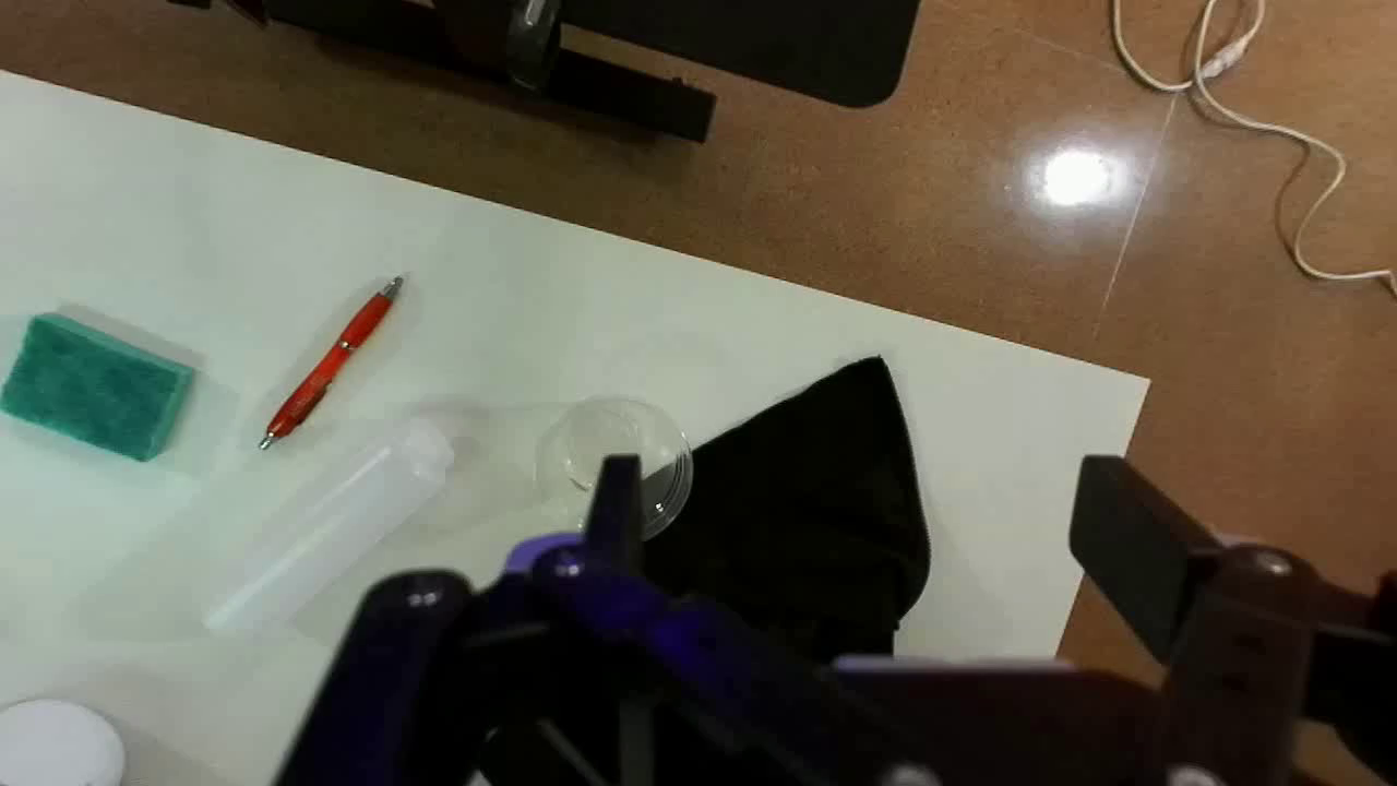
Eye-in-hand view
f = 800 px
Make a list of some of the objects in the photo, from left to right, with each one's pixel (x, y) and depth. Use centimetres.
green sponge: [70, 378]; 45.6 cm
red pen: [299, 405]; 49.9 cm
translucent plastic bottle: [337, 517]; 50.5 cm
clear plastic cup: [572, 452]; 55.3 cm
black cloth: [804, 519]; 58.0 cm
white cable: [1230, 54]; 149.8 cm

